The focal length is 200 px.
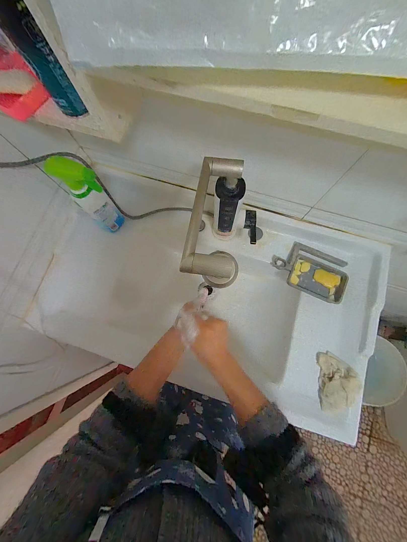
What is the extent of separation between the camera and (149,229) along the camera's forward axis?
0.604 metres

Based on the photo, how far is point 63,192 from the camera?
51.0 centimetres

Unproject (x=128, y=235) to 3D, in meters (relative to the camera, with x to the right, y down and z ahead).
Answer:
(-0.219, -0.103, 0.585)

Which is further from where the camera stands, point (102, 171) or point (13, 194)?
point (102, 171)

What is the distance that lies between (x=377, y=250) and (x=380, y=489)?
1.482 m

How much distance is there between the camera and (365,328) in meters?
0.477

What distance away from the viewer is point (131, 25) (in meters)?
0.145

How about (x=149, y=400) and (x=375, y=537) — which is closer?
(x=149, y=400)

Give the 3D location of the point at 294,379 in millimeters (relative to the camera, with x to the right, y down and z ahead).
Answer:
(217, 260, 479)

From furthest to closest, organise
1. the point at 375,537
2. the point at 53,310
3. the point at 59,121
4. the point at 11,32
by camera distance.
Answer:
the point at 375,537 > the point at 53,310 > the point at 59,121 > the point at 11,32

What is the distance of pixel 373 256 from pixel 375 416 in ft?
4.245

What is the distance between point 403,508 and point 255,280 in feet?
5.280

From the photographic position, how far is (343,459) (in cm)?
113.7

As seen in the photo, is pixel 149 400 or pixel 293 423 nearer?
pixel 149 400

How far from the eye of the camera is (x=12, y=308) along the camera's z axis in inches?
18.47

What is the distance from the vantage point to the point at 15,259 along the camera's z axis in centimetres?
44.8

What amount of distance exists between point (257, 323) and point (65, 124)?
59.7 centimetres

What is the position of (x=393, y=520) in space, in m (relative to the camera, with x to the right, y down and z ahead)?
(1.008, 1.326, 1.065)

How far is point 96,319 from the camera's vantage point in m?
0.564

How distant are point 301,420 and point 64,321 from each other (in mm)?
619

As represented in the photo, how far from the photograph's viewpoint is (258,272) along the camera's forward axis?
2.009 ft

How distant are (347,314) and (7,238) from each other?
0.791 metres

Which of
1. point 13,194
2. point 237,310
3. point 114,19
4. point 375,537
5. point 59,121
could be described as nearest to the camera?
point 114,19
